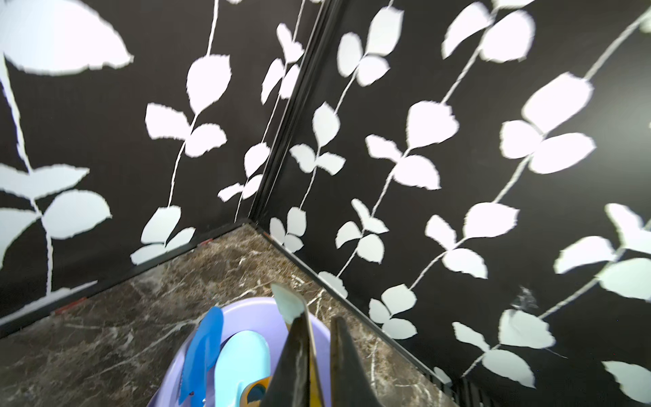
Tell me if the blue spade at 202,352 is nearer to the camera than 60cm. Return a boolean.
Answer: true
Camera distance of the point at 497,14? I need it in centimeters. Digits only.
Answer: 42.5
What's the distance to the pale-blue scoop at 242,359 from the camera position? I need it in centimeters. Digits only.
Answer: 29.9
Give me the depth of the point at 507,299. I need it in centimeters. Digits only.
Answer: 51.6
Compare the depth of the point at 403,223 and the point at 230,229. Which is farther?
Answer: point at 230,229
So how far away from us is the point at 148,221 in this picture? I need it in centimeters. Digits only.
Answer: 45.3
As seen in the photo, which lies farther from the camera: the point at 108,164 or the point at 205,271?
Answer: point at 205,271
